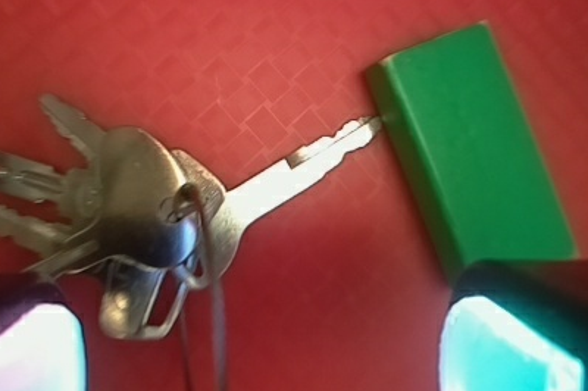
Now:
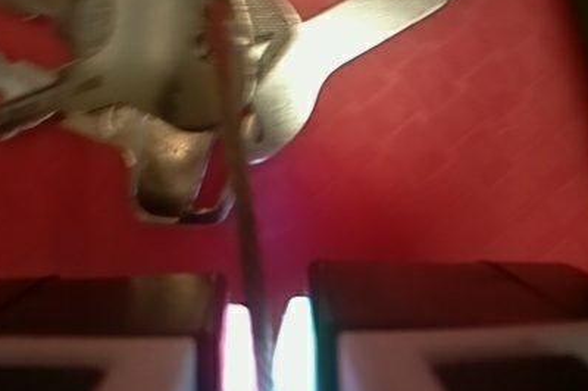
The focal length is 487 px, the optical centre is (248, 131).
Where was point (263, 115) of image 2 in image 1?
[203, 256]
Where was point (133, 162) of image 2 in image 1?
[103, 296]
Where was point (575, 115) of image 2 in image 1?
[411, 241]
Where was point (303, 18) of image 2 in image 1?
[227, 189]
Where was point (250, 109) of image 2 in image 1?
[194, 253]
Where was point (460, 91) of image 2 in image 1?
[332, 230]
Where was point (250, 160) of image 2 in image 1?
[192, 289]
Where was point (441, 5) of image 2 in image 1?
[321, 177]
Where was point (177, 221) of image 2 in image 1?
[133, 335]
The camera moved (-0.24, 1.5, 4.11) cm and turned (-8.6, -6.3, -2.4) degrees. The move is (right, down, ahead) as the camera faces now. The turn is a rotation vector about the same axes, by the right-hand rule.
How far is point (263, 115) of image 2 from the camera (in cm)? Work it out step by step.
Match in image 1: (203, 256)
Lens distortion: small
With the camera's turn undone = (203, 256) rotated by (8.6, 6.3, 2.4) degrees = (254, 179)
Shift in y = 179 - 115 = 64 px
Pixels from centre = 179 - 131 = 48 px
Depth = (focal length * move down - pixels from centre * move ahead) / shift = (487 * 1.5 - 48 * 4.11) / 64 = (730.5 - 197.28) / 64 = 533.22 / 64 = 8.3 cm
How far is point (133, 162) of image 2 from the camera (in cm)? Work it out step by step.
Match in image 1: (103, 296)
Lens distortion: small
With the camera's turn undone = (103, 296) rotated by (8.6, 6.3, 2.4) degrees = (159, 210)
Shift in y = 210 - 162 = 48 px
Pixels from centre = 210 - 131 = 79 px
Depth = (focal length * move down - pixels from centre * move ahead) / shift = (487 * 1.5 - 79 * 4.11) / 48 = (730.5 - 324.69) / 48 = 405.81 / 48 = 8.5 cm
